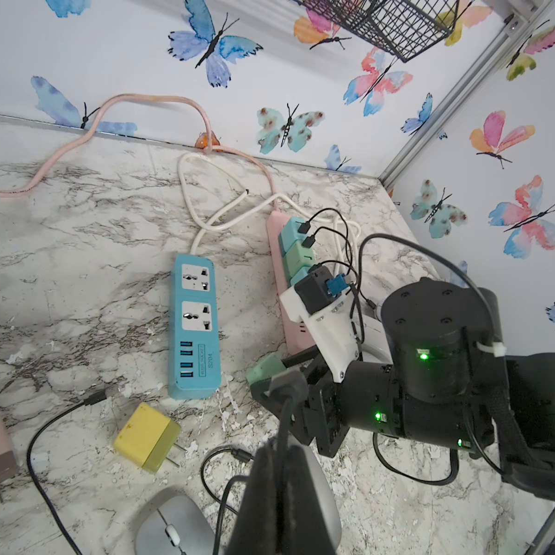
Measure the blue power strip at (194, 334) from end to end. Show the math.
True size: about 16.0 cm
Edge pixels: (194, 398), (196, 256)
Size in pixels = sqrt((196 - 194)^2 + (398 - 256)^2) = 142 px
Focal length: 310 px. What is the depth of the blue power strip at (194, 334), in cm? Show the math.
Depth = focal length * true size / size in pixels = 310 * 16.0 / 142 = 34.9 cm
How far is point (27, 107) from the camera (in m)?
0.434
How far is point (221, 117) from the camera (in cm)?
55.6
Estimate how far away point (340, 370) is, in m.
0.272
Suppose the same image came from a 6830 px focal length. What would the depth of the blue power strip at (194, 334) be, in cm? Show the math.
Depth = focal length * true size / size in pixels = 6830 * 16.0 / 142 = 769.6 cm
